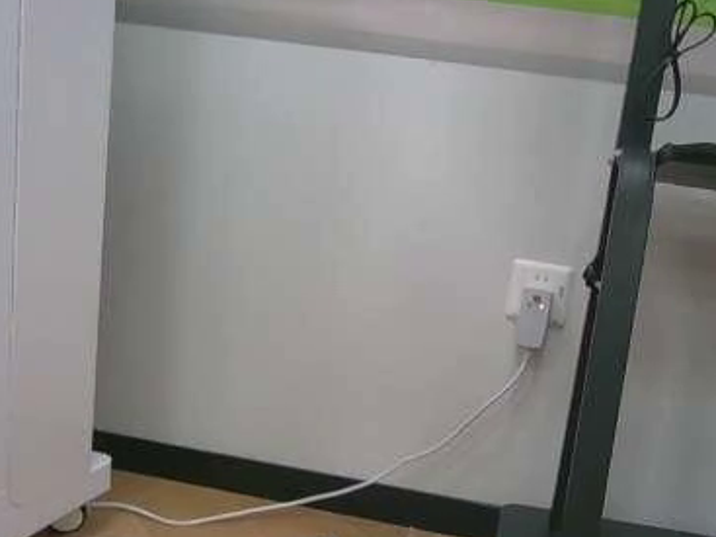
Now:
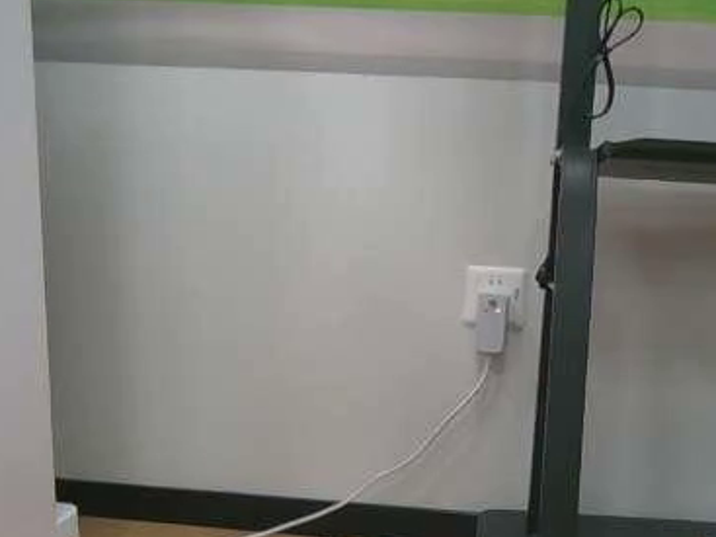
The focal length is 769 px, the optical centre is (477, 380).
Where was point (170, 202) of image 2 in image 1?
[230, 170]
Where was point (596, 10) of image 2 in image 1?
[669, 14]
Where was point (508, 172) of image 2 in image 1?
[565, 170]
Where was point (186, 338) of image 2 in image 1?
[232, 305]
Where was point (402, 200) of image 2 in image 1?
[457, 188]
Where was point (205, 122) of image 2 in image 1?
[272, 94]
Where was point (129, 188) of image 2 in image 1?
[192, 153]
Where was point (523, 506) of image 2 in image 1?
[547, 504]
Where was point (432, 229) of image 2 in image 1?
[483, 220]
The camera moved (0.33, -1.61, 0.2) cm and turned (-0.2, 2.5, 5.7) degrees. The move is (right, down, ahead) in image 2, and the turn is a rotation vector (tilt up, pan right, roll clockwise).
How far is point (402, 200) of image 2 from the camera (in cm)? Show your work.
Same point in image 1: (457, 188)
Lens distortion: small
Without the rotation = (457, 188) rotated by (0.2, -2.5, -5.7) degrees = (404, 189)
Parallax in y = 189 − 200 = -11 px
Pixels from centre = 189 − 380 = -191 px
Depth = (focal length × move down − pixels from centre × move ahead) ÷ parallax = (769 × (-1.61) − (-191) × 0.2) ÷ (-11) = (-1238.09 − (-38.2)) ÷ (-11) = -1199.89 ÷ (-11) = 109.1 cm
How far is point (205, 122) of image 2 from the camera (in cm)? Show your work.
Same point in image 1: (272, 94)
Lens distortion: small
Without the rotation = (272, 94) rotated by (0.2, -2.5, -5.7) degrees = (207, 111)
Parallax in y = 111 − 122 = -11 px
Pixels from centre = 111 − 380 = -269 px
Depth = (focal length × move down − pixels from centre × move ahead) ÷ parallax = (769 × (-1.61) − (-269) × 0.2) ÷ (-11) = (-1238.09 − (-53.8)) ÷ (-11) = -1184.29 ÷ (-11) = 107.7 cm
